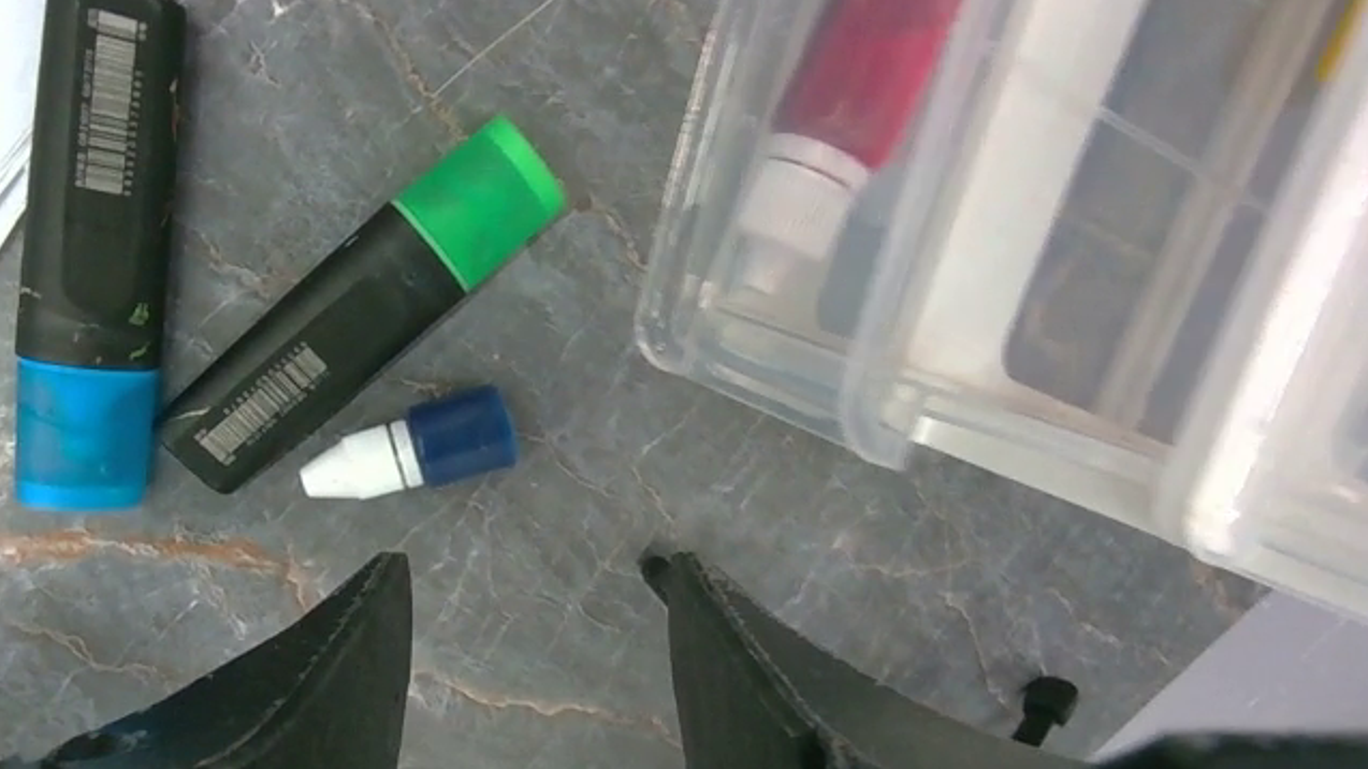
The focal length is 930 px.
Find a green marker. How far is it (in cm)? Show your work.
Position in the image: (488, 200)
Opposite edges: (184, 465), (536, 153)
Size in the image = sqrt((536 - 184)^2 + (465 - 153)^2) = 470 px
Physical size: about 10.5 cm
Distance from the camera = focal length * physical size / size in the image = 930 * 10.5 / 470 = 20.8 cm
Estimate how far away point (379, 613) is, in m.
0.117
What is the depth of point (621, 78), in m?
0.229
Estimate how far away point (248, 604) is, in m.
0.233
